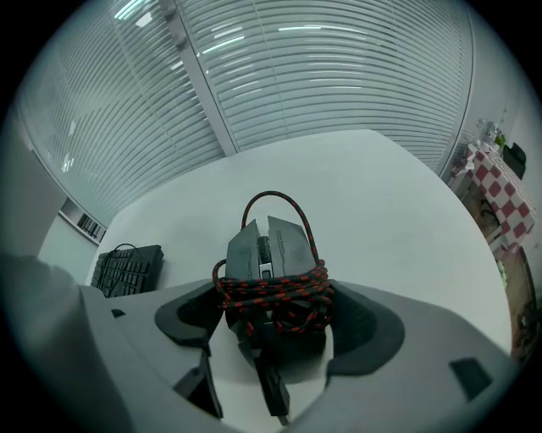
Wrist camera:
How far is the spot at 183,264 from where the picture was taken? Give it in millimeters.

176 millimeters

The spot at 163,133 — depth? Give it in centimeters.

28 centimeters

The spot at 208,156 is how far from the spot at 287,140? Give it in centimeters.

25 centimeters

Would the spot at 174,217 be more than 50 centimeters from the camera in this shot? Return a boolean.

false

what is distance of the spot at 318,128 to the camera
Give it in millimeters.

329 millimeters

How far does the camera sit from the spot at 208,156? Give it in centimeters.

37 centimeters

